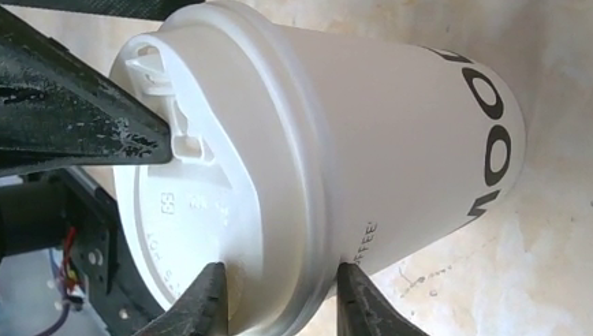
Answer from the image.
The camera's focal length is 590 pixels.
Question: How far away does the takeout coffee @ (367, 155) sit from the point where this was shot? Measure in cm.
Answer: Approx. 13.7 centimeters

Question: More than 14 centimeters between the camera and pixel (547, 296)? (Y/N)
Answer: Y

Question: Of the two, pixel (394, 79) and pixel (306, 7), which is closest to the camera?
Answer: Pixel (394, 79)

